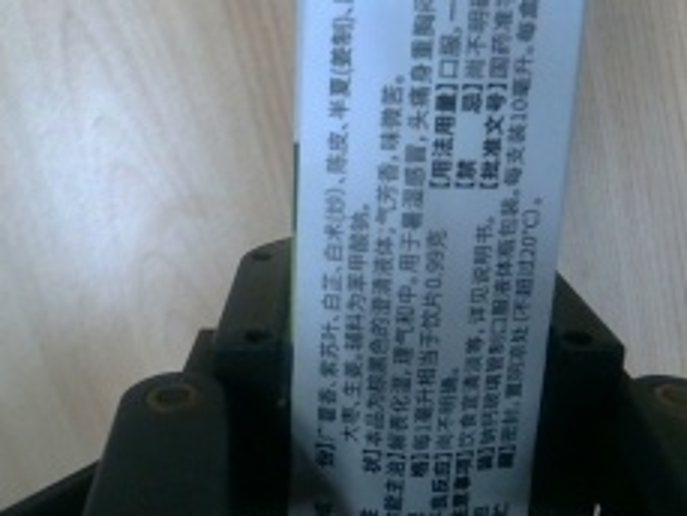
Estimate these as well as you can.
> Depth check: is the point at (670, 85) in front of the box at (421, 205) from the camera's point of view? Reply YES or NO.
NO.
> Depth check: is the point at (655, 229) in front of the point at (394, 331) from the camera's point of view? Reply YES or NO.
NO.
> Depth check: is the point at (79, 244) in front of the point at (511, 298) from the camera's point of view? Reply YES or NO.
NO.
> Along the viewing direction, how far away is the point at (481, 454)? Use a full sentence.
Seen from the camera, the point at (481, 454) lies at a depth of 3.0 inches.
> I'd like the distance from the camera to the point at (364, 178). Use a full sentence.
The depth at the point at (364, 178) is 2.7 inches.
